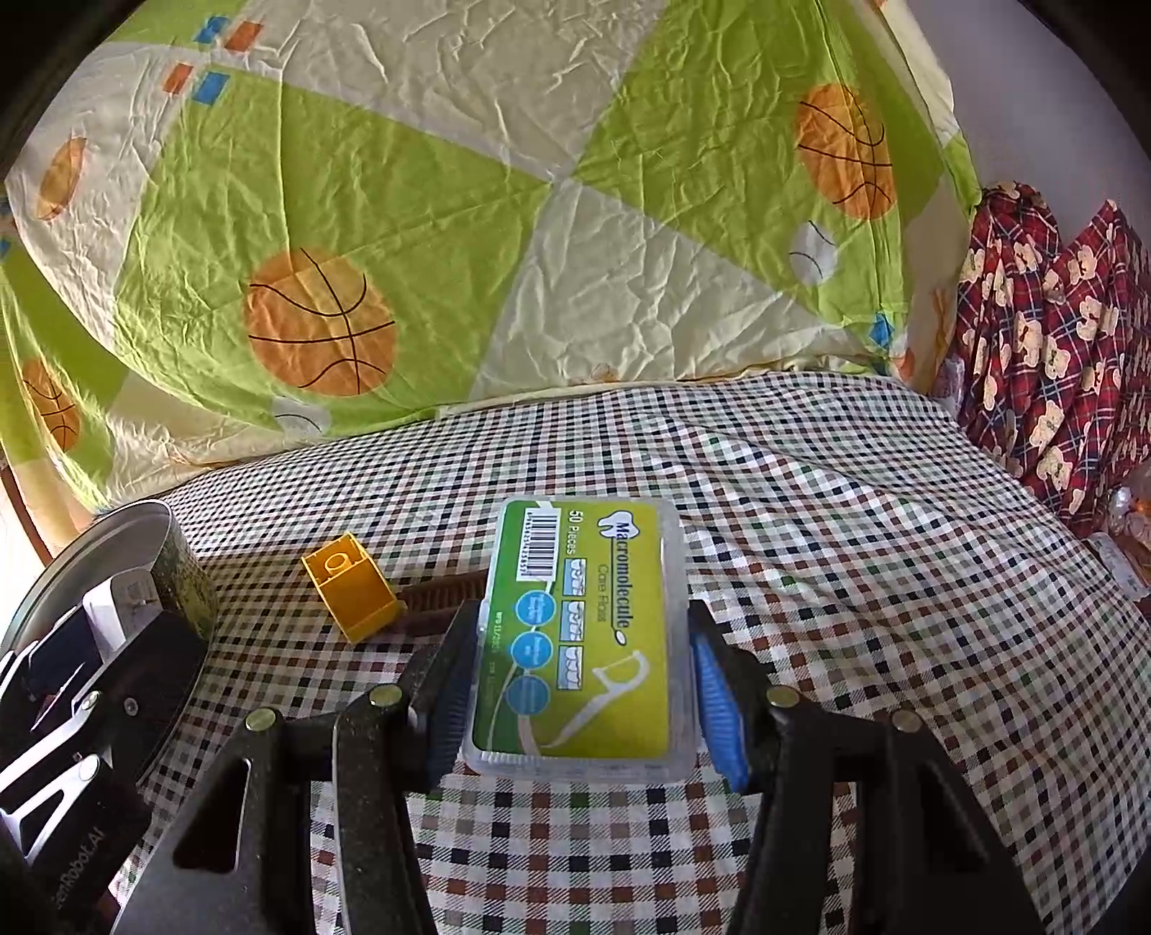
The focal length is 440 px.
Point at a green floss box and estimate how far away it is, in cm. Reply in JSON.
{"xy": [581, 686], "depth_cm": 9.2}
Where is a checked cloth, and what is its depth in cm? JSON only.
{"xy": [861, 546], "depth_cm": 21.6}
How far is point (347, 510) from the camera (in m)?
0.310
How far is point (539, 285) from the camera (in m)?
0.357
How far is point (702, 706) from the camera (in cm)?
8.7
